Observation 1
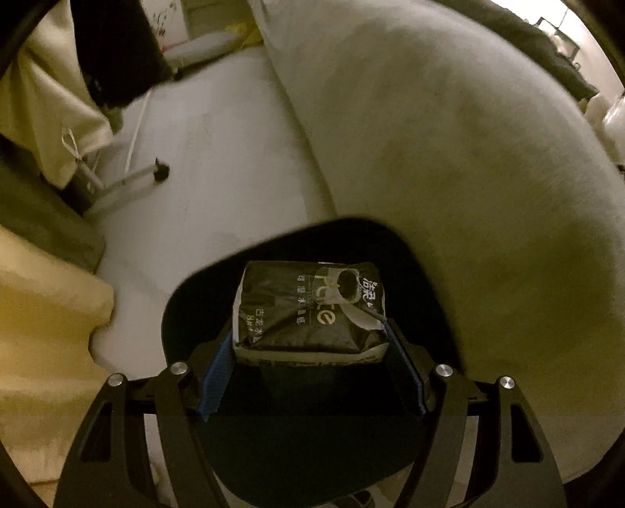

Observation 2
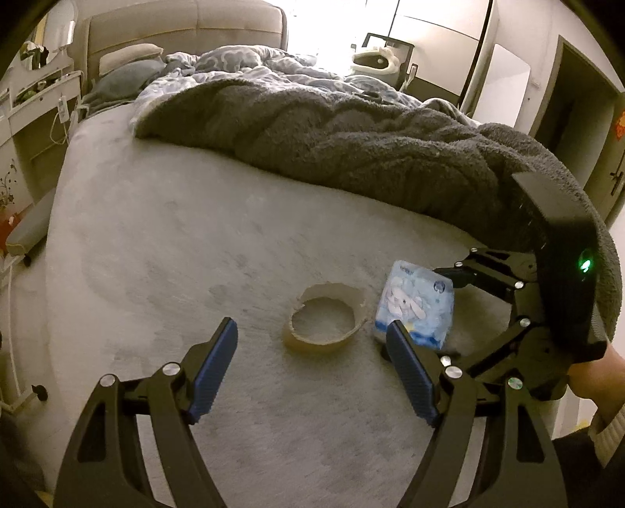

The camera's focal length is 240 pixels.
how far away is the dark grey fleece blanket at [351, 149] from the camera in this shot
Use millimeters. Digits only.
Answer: 240
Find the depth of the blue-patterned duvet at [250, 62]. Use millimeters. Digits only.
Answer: 932
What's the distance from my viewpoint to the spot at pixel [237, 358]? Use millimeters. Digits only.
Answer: 130
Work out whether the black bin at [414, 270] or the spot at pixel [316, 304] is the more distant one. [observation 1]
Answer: black bin at [414, 270]
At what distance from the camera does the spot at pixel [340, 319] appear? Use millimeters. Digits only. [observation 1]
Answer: 103
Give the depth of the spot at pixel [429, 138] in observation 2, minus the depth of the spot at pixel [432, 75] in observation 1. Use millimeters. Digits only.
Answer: 176
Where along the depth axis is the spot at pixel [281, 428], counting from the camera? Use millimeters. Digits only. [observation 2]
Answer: 106
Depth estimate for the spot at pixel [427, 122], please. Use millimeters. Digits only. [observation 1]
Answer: 156
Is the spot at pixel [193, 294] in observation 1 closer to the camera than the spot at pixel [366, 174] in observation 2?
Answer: yes
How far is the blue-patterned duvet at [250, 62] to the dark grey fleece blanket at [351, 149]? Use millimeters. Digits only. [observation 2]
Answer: 1209
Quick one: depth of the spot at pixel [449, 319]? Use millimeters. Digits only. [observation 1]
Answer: 172
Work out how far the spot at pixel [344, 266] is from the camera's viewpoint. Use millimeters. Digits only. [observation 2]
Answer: 192
